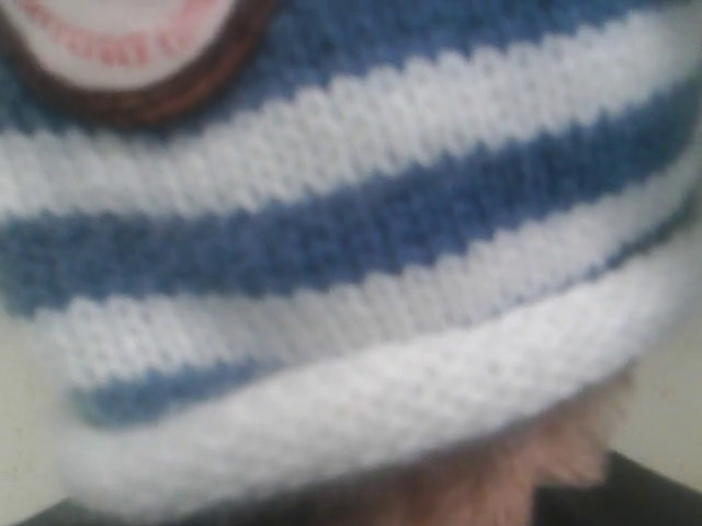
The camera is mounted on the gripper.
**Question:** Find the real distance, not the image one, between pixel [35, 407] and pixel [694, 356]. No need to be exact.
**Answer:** about 28 centimeters

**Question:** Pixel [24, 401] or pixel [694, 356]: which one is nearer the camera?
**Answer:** pixel [694, 356]

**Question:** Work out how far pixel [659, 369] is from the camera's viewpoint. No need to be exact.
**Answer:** about 16 centimeters

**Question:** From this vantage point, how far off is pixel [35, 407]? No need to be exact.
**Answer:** about 27 centimeters

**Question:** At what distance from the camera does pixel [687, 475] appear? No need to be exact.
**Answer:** about 17 centimeters

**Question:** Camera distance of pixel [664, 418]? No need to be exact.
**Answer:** about 16 centimeters

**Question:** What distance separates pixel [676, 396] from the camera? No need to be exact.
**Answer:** about 16 centimeters

